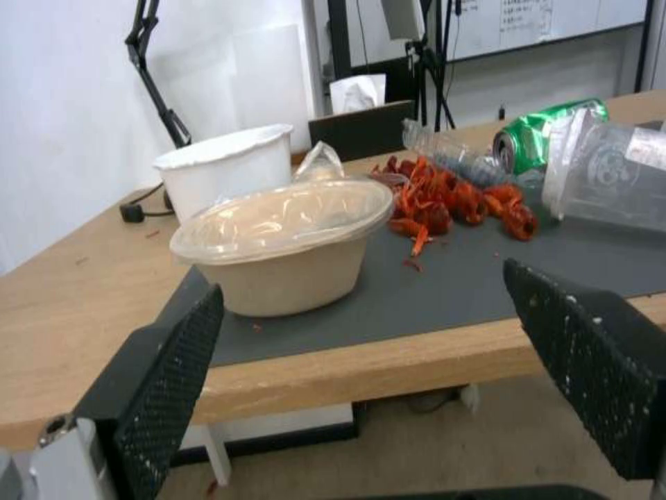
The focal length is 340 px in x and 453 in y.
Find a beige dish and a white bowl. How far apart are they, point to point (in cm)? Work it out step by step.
Beige dish: at (284, 243), depth ≈ 25.3 cm
White bowl: at (226, 169), depth ≈ 46.8 cm
Gap in the image plane ≈ 13.8 cm
Depth gap = 46.8 − 25.3 = 21.5 cm
Straight-line distance = √(gap in the image plane² + depth gap²) = √(13.8² + 21.5²) = 25.5 cm
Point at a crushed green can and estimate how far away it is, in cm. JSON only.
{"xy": [538, 131], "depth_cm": 46.3}
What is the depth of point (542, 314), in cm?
9.8
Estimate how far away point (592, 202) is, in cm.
32.7
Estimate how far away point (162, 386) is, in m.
0.083
